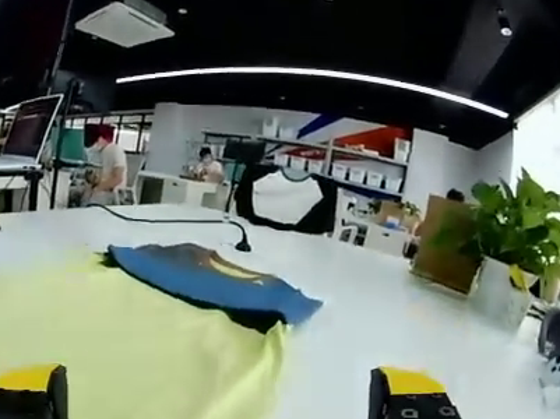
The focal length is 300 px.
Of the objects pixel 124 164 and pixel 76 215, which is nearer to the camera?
pixel 76 215

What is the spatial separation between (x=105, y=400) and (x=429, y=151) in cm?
561.7

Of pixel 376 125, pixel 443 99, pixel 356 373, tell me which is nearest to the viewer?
pixel 356 373

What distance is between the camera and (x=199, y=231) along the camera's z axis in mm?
807

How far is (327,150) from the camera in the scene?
5.332 m

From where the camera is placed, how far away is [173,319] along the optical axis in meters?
0.289

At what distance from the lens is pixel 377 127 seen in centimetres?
521.5

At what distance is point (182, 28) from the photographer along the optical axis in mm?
3200

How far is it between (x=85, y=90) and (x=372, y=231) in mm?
2887

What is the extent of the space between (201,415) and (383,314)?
36.9cm

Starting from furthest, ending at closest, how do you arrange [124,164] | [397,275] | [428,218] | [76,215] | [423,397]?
[124,164] > [428,218] > [397,275] > [76,215] > [423,397]

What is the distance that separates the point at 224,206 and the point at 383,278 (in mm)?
3874

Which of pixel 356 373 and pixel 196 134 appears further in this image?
pixel 196 134

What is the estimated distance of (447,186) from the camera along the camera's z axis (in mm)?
4656

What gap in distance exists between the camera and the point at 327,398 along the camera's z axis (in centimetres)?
21.8

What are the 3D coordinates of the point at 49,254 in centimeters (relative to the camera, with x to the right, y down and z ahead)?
(-36.6, 6.7, 36.3)

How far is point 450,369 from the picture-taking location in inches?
11.64

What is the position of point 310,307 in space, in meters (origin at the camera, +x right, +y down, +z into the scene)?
(0.048, 0.140, 0.409)

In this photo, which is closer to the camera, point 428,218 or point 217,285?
point 217,285

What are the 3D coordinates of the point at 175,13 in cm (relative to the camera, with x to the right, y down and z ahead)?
(-105.5, -231.8, 270.6)

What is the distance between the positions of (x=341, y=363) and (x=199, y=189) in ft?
12.538

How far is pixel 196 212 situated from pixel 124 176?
168.8 cm

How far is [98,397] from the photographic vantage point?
0.145m
